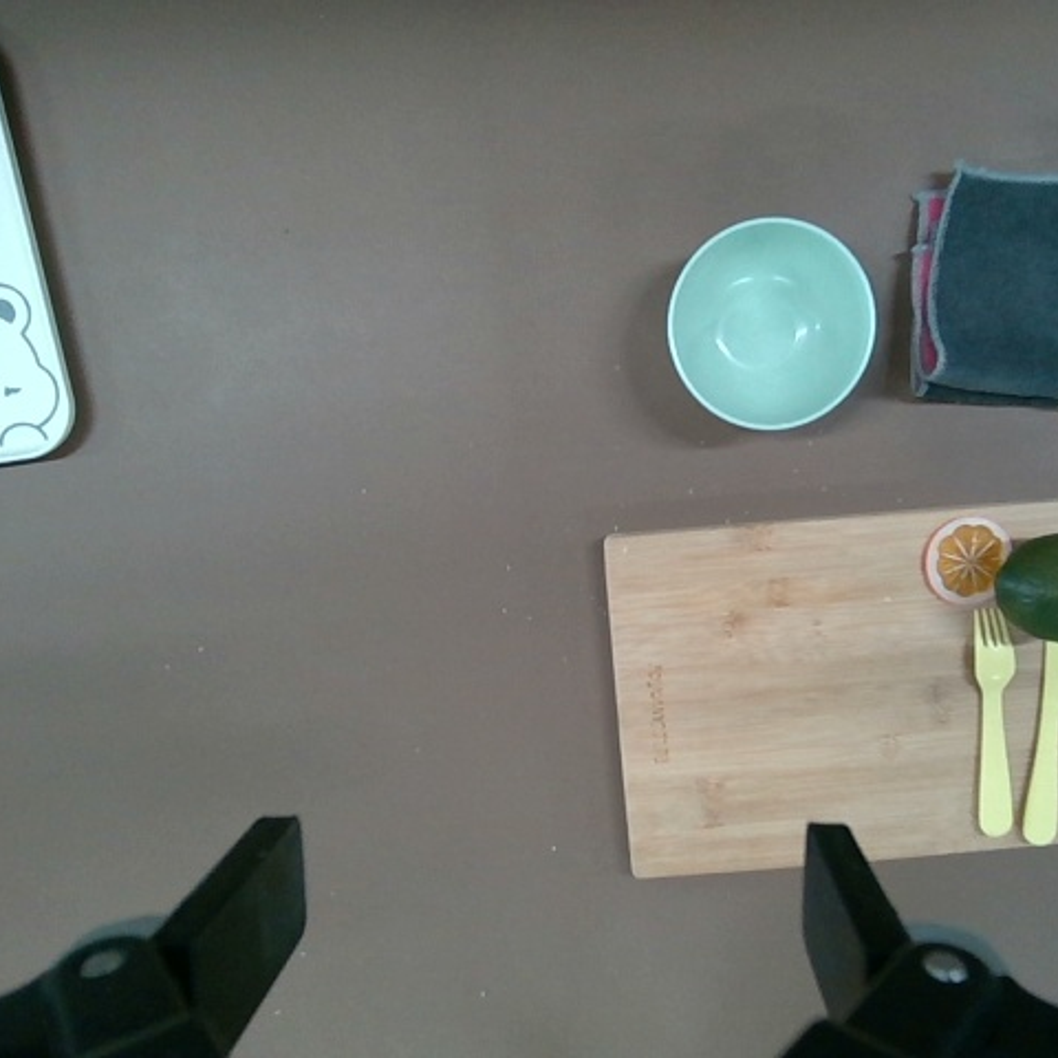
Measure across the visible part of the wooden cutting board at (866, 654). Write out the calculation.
Physical span: about 23.6 cm
Edge pixels: (856, 517), (883, 858)
Span in the image = sqrt((883 - 856)^2 + (858 - 517)^2) = 342 px
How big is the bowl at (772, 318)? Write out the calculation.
Physical span: about 11.9 cm
Edge pixels: (771, 219), (771, 428)
Span in the image = 428 - 219 = 209 px
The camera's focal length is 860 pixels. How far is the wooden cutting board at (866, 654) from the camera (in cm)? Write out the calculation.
Distance = focal length * physical span / span in the image = 860 * 23.6 / 342 = 59.3 cm
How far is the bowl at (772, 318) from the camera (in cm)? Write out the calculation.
Distance = focal length * physical span / span in the image = 860 * 11.9 / 209 = 49.0 cm
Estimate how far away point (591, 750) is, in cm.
58.3
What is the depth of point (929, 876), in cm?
59.3
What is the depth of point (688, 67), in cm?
51.8
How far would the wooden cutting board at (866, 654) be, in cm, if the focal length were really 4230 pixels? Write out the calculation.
Distance = focal length * physical span / span in the image = 4230 * 23.6 / 342 = 291.9 cm
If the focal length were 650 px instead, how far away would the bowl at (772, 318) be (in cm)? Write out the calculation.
Distance = focal length * physical span / span in the image = 650 * 11.9 / 209 = 37.0 cm
